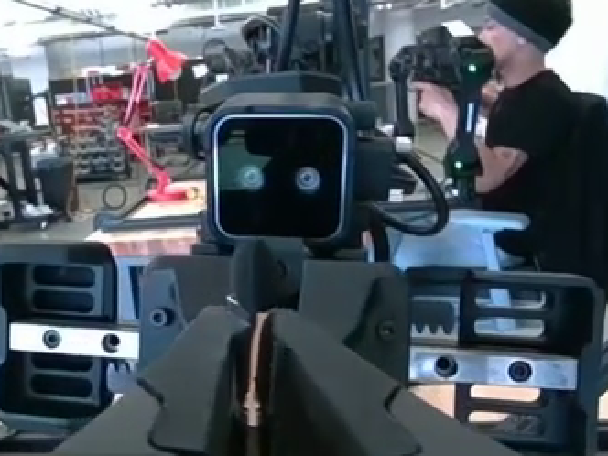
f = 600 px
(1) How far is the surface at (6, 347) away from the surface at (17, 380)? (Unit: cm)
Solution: The distance is about 1.3 centimeters.
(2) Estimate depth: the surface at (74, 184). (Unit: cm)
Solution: 521.2 centimeters.
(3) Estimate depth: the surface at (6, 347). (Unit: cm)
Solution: Roughly 17.7 centimeters from the viewpoint.
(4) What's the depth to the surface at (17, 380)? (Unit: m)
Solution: Depth: 0.182 meters.
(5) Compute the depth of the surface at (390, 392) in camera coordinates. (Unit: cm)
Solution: It's roughly 7.5 centimeters from the lens.
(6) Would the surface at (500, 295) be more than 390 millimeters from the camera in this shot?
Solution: No.
